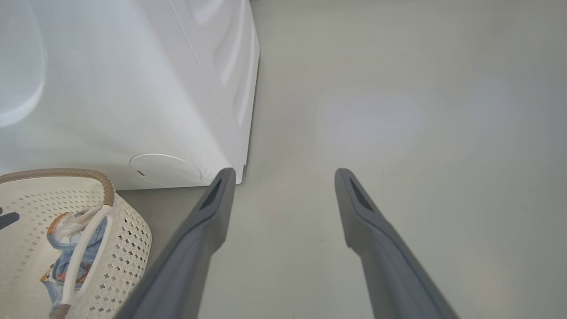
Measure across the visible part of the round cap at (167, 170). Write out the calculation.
True size ≈ 10.8 cm
Edges: (129, 163), (201, 177)
Size in pixels = √((201 − 129)² + (177 − 163)²) = 73 px
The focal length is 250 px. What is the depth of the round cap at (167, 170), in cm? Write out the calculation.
Distance = focal length × true size ÷ size in pixels = 250 × 10.8 ÷ 73 = 37.0 cm
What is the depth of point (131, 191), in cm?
47.2
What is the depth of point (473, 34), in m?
0.60
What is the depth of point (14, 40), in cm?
22.8
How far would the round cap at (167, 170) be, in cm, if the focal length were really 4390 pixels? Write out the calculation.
Distance = focal length × true size ÷ size in pixels = 4390 × 10.8 ÷ 73 = 649.5 cm
